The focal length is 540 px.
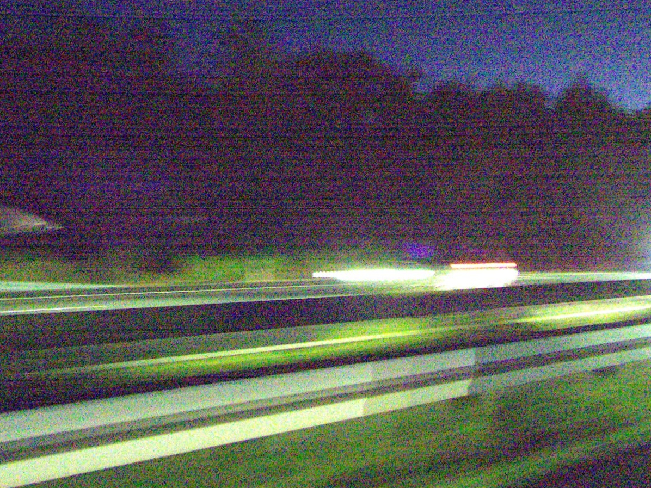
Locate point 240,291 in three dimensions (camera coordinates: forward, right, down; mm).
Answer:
(17176, -2769, 1475)

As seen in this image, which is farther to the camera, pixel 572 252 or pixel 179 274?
pixel 572 252

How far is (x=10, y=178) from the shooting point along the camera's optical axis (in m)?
26.4

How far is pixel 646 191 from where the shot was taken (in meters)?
55.5

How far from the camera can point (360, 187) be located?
34930 millimetres

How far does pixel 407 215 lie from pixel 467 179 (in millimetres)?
5847

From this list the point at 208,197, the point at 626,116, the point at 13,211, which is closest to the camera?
the point at 13,211

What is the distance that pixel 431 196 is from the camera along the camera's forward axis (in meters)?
38.2

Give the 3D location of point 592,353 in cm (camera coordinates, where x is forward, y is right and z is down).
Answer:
(463, 213, 85)

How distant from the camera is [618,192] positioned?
52.7 m

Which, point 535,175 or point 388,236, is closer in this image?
point 388,236

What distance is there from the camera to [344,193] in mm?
32900

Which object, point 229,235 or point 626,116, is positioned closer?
point 229,235

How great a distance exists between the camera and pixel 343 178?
35.1m

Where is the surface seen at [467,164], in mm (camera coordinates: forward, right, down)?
(39487, 9948, -5448)

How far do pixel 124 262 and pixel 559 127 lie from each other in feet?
127

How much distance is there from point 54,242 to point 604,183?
47.8 metres

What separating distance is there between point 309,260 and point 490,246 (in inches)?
608

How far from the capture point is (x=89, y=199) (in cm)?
2594

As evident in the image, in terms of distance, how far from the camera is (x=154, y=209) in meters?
26.3

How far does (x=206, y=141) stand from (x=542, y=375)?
990 inches

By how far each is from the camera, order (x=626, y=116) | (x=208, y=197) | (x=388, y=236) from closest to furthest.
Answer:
(x=208, y=197) < (x=388, y=236) < (x=626, y=116)

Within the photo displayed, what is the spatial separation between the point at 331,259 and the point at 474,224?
13.9 metres
